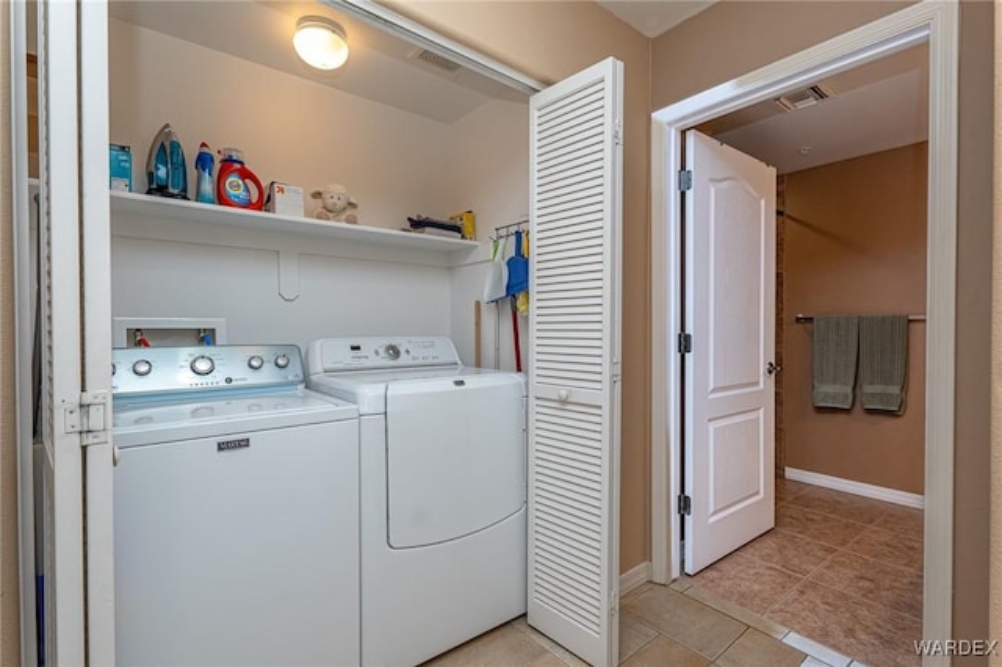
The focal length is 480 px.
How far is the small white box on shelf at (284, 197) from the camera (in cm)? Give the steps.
Opposite edges: (266, 199), (304, 199)
True size ≈ 16.6 cm
Size in pixels = 304 - 266 = 38 px
Depth = focal length * true size / size in pixels = 480 * 16.6 / 38 = 209.7 cm
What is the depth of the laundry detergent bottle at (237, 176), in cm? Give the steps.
Opposite edges: (237, 149), (237, 208)
True size ≈ 24.6 cm
Size in pixels = 208 - 149 = 59 px
Depth = focal length * true size / size in pixels = 480 * 24.6 / 59 = 200.1 cm
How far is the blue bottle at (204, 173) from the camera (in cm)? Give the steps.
Opposite edges: (204, 142), (205, 203)
True size ≈ 24.8 cm
Size in pixels = sqrt((205 - 204)^2 + (203 - 142)^2) = 61 px
Depth = focal length * true size / size in pixels = 480 * 24.8 / 61 = 195.1 cm
